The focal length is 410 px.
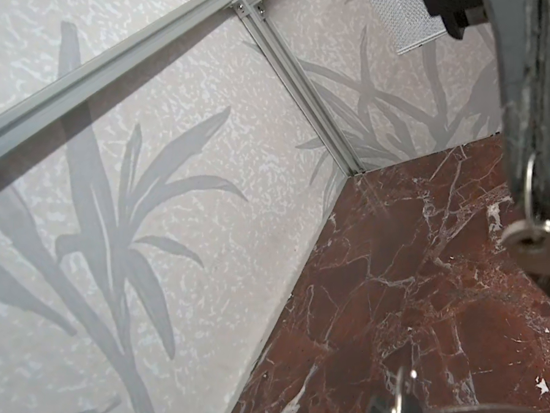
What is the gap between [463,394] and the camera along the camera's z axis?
0.370 meters

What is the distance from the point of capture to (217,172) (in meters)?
0.698

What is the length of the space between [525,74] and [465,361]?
387 millimetres

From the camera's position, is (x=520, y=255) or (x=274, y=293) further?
(x=274, y=293)

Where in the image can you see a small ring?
[528,184]

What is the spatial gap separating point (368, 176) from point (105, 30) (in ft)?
1.506

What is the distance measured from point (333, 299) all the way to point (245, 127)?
31.9 centimetres

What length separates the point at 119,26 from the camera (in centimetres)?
63.3

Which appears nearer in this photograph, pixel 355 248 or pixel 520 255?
pixel 520 255

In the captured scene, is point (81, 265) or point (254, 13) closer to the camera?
point (81, 265)

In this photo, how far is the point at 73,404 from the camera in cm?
52.7

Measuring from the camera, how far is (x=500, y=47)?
78 mm

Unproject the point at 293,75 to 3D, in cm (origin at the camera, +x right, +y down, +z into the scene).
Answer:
(4.0, -23.8, 81.1)

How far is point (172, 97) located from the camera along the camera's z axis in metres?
0.669

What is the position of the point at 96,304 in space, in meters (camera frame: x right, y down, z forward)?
(-0.191, 0.103, 0.559)

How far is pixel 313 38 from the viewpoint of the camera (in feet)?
2.491

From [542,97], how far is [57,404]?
56.0cm

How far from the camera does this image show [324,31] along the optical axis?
74.1cm
